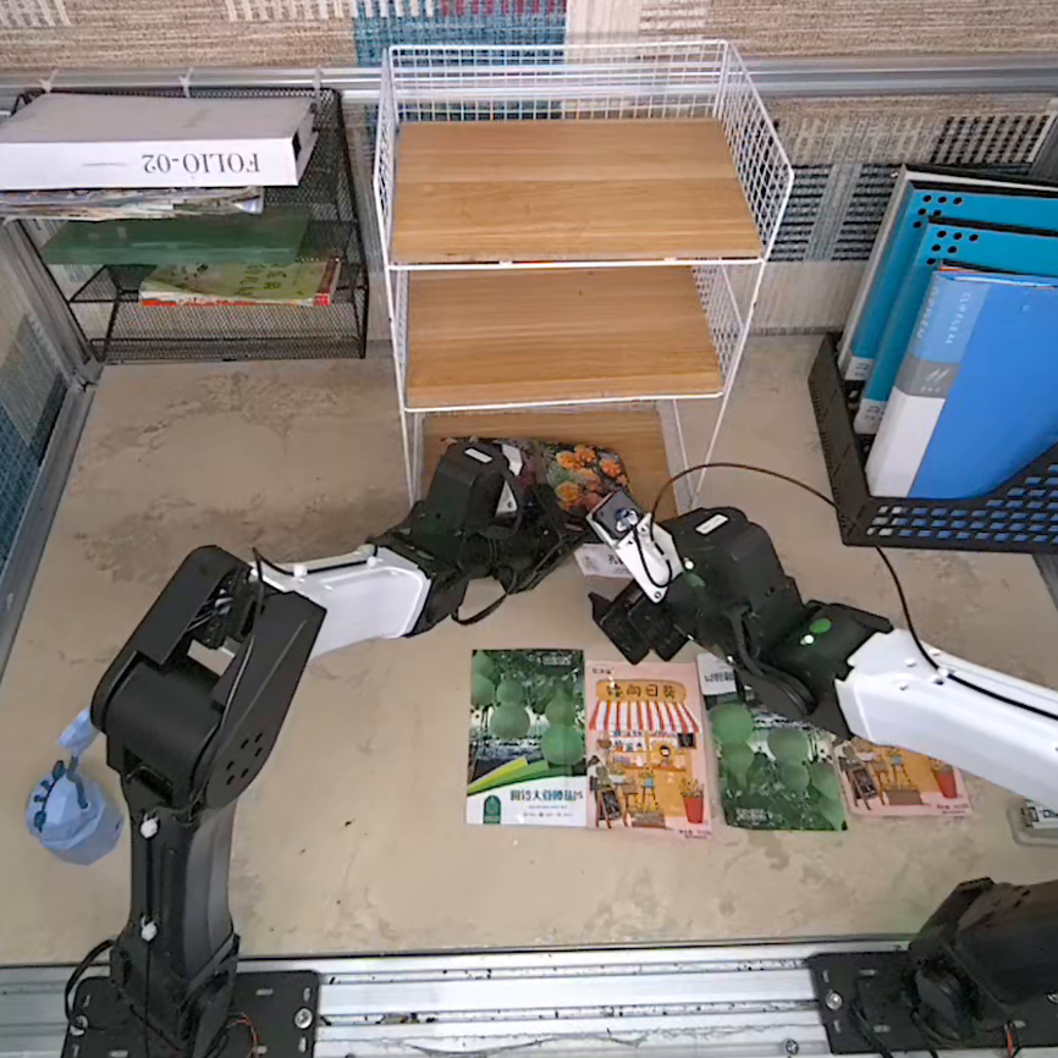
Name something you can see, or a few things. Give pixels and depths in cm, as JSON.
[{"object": "blue folder front", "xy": [1001, 375], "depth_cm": 88.9}, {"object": "green book in tray", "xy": [274, 238], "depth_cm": 103.3}, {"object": "red green book", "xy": [282, 282], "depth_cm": 102.8}, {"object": "white folio box", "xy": [170, 142], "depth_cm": 80.7}]
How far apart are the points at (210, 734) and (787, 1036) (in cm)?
55.7
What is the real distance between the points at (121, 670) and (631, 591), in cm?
41.1
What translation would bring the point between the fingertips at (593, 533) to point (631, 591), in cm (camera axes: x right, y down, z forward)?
1.3, 3.2, -16.8
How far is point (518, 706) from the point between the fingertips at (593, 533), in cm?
18.7
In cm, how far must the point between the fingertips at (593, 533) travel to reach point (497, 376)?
19.9
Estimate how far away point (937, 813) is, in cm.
85.5
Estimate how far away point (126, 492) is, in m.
1.100
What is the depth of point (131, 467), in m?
1.119
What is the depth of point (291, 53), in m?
0.948
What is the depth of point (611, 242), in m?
0.726
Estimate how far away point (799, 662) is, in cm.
62.3
